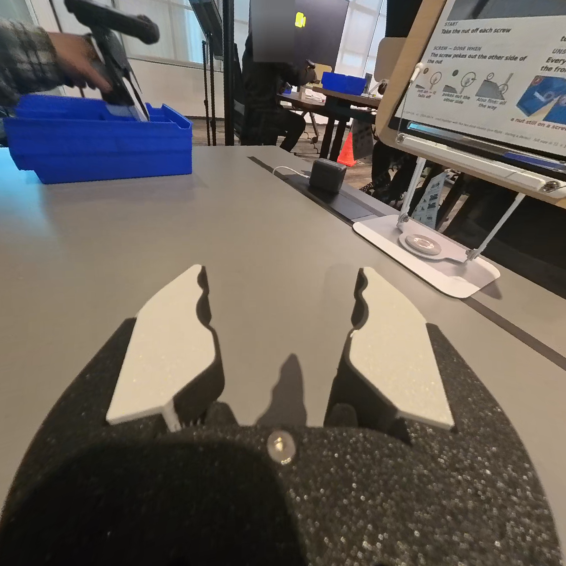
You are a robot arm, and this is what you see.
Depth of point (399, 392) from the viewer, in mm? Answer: 64
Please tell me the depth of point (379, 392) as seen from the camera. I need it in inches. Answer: 2.5
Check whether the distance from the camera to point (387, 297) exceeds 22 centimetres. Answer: No.
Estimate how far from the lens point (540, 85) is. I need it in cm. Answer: 25.5
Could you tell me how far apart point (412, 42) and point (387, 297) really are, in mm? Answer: 447
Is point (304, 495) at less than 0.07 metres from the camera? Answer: Yes.
